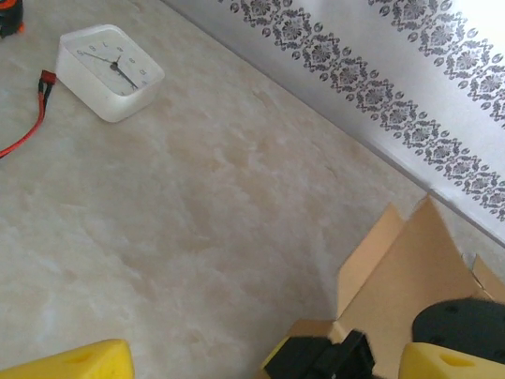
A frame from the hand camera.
In the wrist camera image, does the gripper need to move up or down to point straight at the white clock at pixel (104, 68)? Answer in a sentence.
Going by the hand-eye camera, the hand must shift toward the white clock at pixel (104, 68) up.
Going 200 mm along the direction the fingers point: short of the white clock at pixel (104, 68) still? (Y/N)
Y.
Does the end effector need a leftward or rightward shift to align with the white clock at pixel (104, 68)? Answer in a sentence.
To line up with the white clock at pixel (104, 68), the gripper must shift left.
